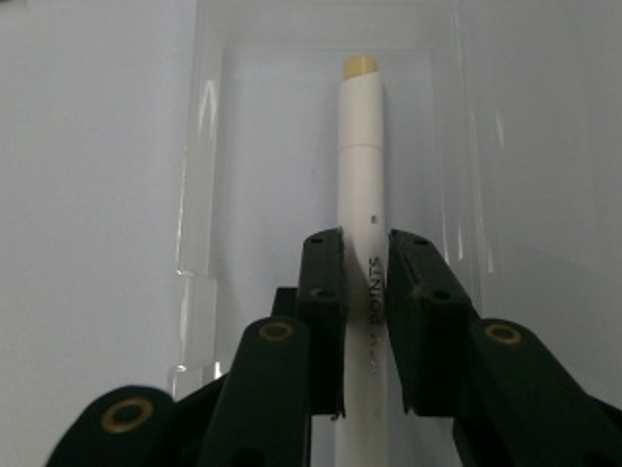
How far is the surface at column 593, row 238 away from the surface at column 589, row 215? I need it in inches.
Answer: Estimated: 0.3 in.
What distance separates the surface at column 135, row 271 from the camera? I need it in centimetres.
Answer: 12.1 cm, roughly.
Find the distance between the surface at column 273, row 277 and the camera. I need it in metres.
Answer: It's 0.120 m away.
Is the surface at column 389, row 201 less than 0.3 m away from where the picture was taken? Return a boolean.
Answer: True
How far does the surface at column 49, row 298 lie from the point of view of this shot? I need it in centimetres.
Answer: Looks like 12.0 cm.
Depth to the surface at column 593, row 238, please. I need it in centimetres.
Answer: That's 12.0 cm.
